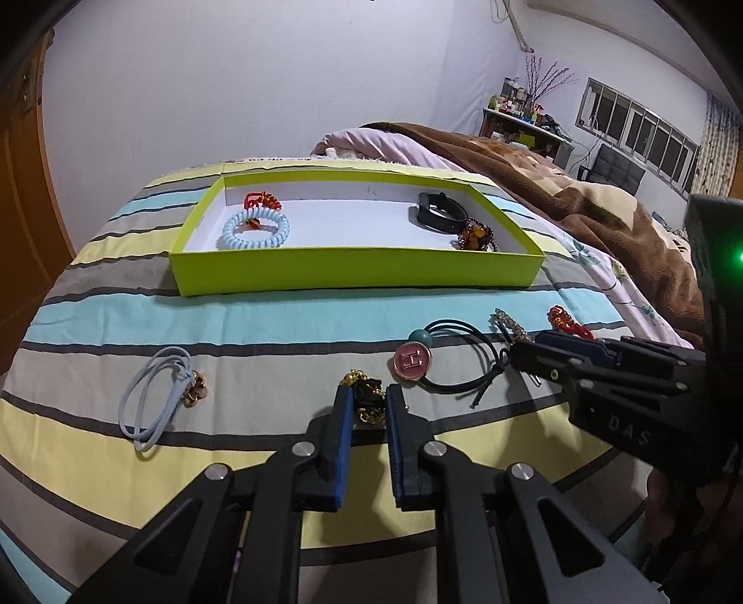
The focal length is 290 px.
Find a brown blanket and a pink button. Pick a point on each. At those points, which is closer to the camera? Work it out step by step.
Brown blanket: at (602, 217), depth ≈ 50.6 cm
Pink button: at (411, 361), depth ≈ 14.5 cm
Compare the depths: 14.5 < 50.6
Closer: pink button
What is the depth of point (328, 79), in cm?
98.7
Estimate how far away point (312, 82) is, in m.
0.962
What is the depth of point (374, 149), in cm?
58.0
